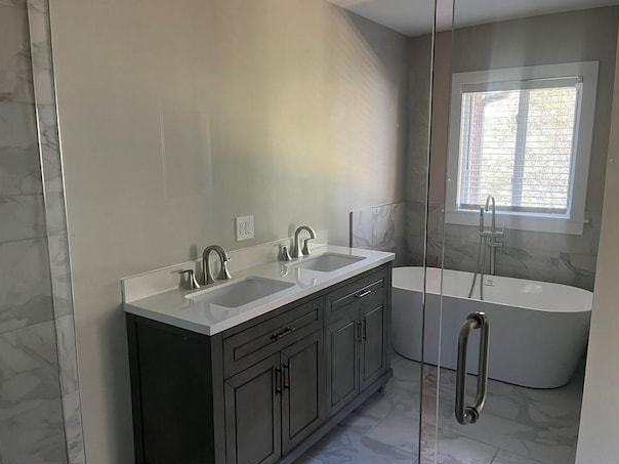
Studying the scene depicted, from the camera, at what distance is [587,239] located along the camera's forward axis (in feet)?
6.33

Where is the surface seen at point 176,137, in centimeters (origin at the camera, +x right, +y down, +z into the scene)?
(-59, -42, 212)

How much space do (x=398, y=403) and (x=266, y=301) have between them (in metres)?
1.37

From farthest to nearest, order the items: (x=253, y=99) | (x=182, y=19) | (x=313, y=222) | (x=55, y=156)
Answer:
1. (x=313, y=222)
2. (x=253, y=99)
3. (x=182, y=19)
4. (x=55, y=156)

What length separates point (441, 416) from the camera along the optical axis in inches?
82.1

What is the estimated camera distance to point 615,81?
133cm

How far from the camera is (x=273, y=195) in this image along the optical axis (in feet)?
8.91

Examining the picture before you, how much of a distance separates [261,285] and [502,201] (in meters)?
1.28

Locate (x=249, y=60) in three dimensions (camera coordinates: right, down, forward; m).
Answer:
(-0.31, -0.88, 2.46)

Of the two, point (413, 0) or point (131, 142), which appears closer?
point (131, 142)

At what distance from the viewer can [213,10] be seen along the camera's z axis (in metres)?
2.22

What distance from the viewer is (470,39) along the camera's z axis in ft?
8.22

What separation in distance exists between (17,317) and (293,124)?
1731 millimetres

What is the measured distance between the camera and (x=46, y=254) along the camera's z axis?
1.71 meters

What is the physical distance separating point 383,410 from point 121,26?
2389 mm

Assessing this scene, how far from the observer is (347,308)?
8.24 feet

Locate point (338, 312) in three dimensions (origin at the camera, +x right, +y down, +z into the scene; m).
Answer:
(0.15, 0.41, 2.44)

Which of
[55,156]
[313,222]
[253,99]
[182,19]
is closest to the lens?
[55,156]

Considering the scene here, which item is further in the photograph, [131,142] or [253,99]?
[253,99]

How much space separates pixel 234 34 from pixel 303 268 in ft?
4.18

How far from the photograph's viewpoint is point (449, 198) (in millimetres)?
2420

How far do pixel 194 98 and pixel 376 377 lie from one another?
1853 mm
